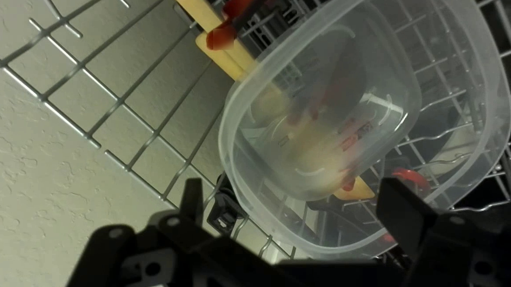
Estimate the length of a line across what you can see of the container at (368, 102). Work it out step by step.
True size: about 17.0 cm
Edges: (242, 205), (490, 34)
Apparent size = sqrt((490 - 242)^2 + (205 - 34)^2) = 301 px
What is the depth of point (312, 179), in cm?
28.1
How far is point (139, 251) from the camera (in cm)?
10.9
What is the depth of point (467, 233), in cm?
11.0
